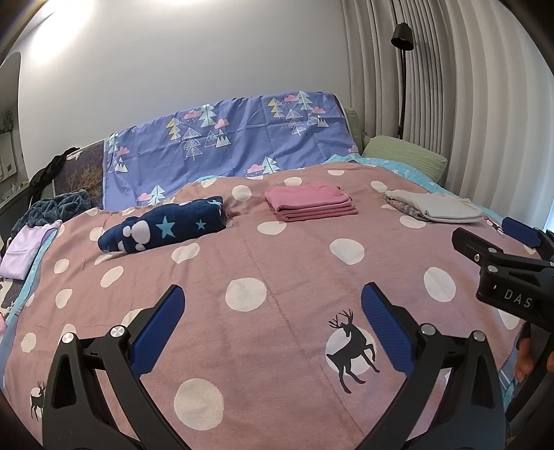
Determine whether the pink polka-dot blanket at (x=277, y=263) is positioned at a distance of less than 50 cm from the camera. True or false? True
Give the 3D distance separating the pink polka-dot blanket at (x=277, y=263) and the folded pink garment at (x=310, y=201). About 22.4 cm
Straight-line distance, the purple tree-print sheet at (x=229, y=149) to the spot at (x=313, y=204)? About 73.2 cm
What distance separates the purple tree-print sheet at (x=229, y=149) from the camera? About 106.5 cm
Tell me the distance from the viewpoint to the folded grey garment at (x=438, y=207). About 42.8 cm
